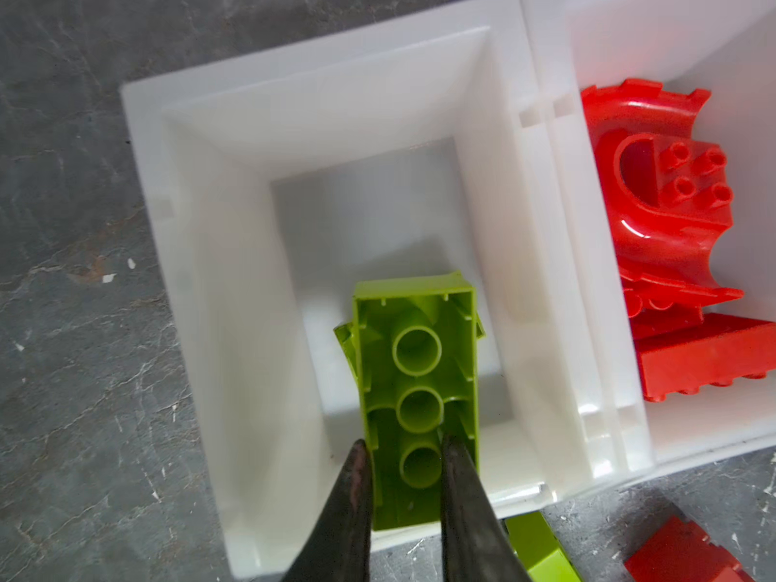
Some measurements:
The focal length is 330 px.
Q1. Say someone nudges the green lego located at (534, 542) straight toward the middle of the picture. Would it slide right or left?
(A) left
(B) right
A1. A

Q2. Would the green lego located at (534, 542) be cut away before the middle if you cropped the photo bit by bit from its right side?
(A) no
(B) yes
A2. B

